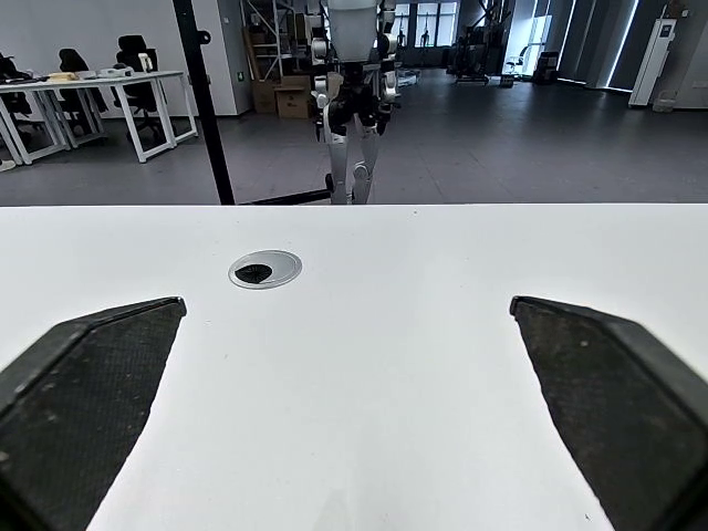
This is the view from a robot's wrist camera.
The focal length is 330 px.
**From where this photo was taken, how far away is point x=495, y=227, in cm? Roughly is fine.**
33 centimeters

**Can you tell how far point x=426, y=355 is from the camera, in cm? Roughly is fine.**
20 centimeters

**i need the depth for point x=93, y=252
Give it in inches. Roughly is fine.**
12 inches

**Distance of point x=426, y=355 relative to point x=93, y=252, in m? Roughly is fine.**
0.31 meters

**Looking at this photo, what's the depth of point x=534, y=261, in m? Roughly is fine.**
0.28 meters

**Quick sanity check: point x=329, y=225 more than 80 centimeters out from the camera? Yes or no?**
No

